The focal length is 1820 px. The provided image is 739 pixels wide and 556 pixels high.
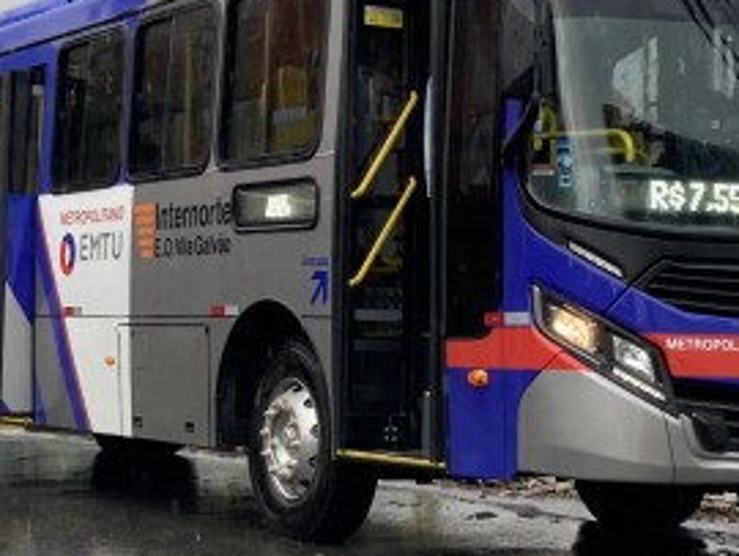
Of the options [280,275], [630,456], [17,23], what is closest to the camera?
[630,456]

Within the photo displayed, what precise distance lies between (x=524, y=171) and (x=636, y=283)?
712 millimetres

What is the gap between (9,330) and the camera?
13239 mm

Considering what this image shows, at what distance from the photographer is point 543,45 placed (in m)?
8.10

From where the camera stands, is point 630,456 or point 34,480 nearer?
point 630,456

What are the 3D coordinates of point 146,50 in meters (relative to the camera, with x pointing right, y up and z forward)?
(-1.41, 1.44, 11.44)

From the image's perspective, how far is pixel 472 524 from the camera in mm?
11135

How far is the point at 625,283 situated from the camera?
26.0 feet

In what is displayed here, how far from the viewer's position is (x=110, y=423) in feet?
38.8

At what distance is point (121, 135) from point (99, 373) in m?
1.59

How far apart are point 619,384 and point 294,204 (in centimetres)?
253

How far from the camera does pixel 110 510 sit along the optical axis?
1195cm

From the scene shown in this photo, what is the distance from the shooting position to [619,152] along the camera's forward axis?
8.06 meters

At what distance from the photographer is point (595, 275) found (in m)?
7.95

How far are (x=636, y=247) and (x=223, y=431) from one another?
338 centimetres

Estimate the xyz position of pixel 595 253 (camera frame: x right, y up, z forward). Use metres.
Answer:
(0.97, 0.11, 7.96)

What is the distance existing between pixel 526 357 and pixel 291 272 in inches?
80.0

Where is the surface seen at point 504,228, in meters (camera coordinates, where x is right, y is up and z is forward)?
(0.61, 0.22, 8.25)

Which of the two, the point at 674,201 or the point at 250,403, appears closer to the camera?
the point at 674,201

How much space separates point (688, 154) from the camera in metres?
8.11

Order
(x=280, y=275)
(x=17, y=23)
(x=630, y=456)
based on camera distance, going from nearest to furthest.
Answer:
(x=630, y=456) → (x=280, y=275) → (x=17, y=23)

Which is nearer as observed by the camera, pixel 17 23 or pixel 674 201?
pixel 674 201

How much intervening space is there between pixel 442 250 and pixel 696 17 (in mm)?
1590
